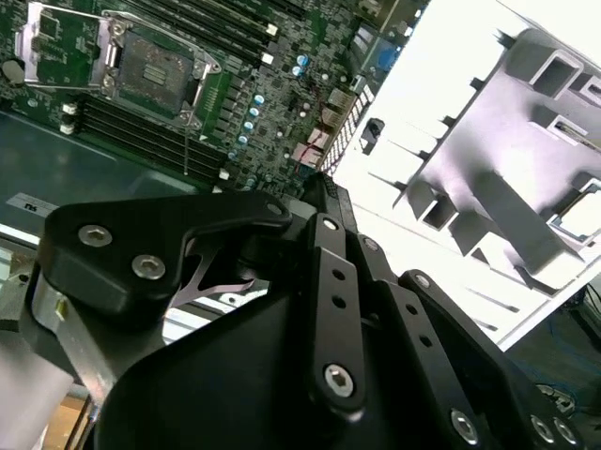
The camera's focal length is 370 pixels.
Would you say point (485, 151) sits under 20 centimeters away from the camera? no
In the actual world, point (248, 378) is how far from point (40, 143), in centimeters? ~36.1 centimeters
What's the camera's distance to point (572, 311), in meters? ~1.113 meters
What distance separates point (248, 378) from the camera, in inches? ~2.6 inches
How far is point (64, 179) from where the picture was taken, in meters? ~0.308 meters
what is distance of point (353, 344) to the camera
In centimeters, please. ~7.5 centimeters
